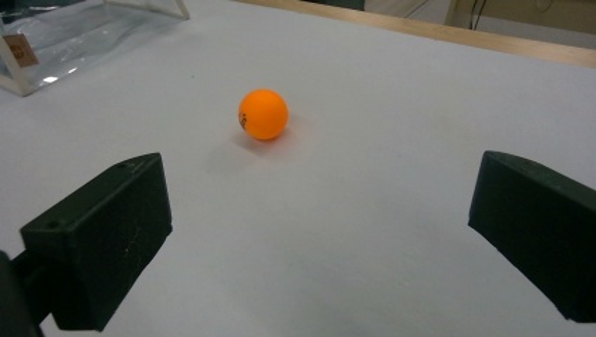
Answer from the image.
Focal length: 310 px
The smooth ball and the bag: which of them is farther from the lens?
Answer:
bag
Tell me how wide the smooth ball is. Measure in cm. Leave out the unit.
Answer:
3.9
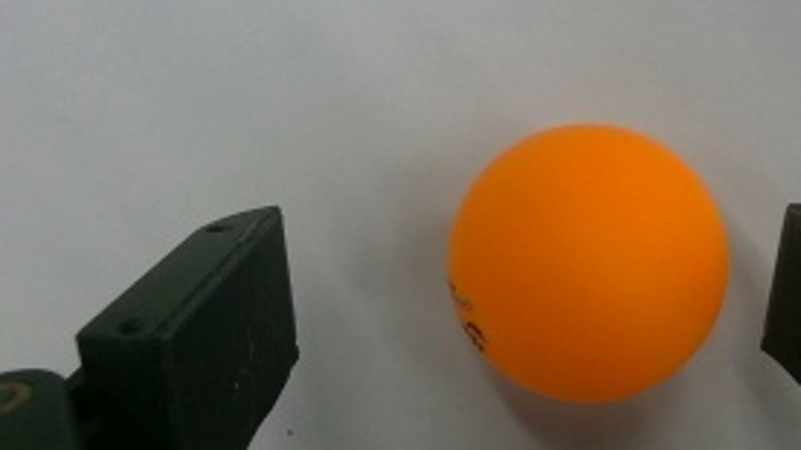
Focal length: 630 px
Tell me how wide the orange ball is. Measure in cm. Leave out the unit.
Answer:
3.9
